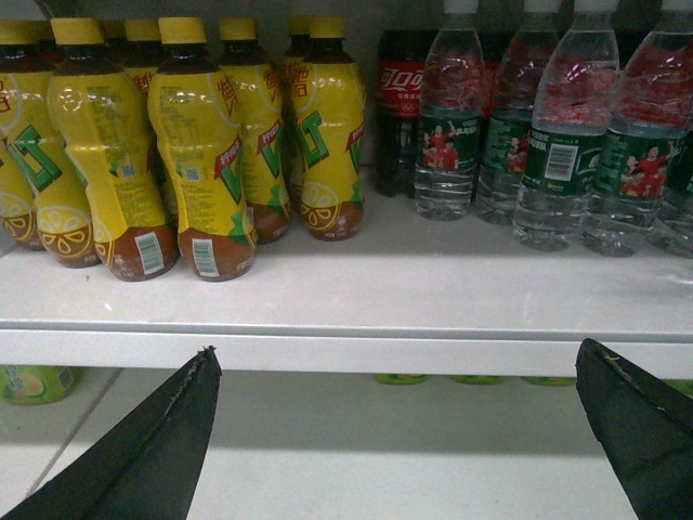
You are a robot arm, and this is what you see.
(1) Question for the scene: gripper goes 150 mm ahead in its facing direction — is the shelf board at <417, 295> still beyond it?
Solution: Yes
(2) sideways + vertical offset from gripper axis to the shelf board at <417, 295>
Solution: Shift 46 mm to the right and 139 mm down.
